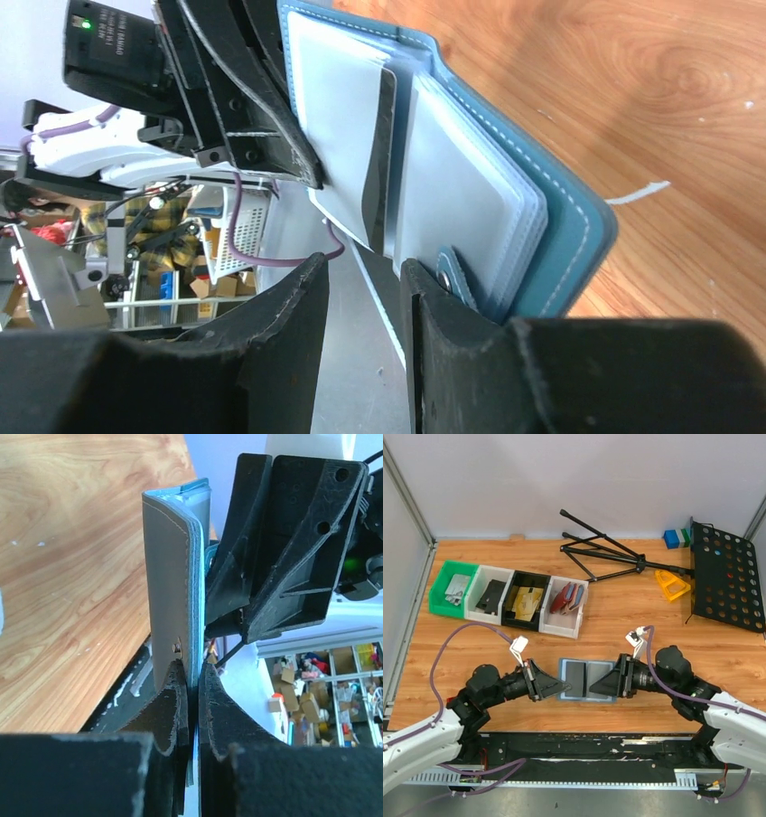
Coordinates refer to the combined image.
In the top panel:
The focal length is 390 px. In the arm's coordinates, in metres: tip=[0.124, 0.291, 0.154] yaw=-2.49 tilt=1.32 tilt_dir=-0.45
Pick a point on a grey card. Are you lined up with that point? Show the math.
Grey card: pixel (343, 136)
Where the gripper would land if lowered straight down: (587, 266)
Gap right in the picture: about -0.002 m
Gap up in the picture: about 0.050 m
Picture right, in the arm's axes = (cos(yaw), sin(yaw)) = (cos(-2.49), sin(-2.49)) = (-0.795, -0.606)
Picture up, in the arm's axes = (-sin(yaw), cos(yaw)) = (0.606, -0.795)
Move = gap right * picture right + gap up * picture up = -0.002 * (-0.795, -0.606) + 0.050 * (0.606, -0.795) = (0.032, -0.039) m
Goal = tip + move = (0.124, 0.291) + (0.032, -0.039) = (0.156, 0.252) m
Distance to move = sqrt(0.032^2 + (-0.039)^2) = 0.050 m
Lined up (within 0.02 m)? 0.050 >= 0.02, so no
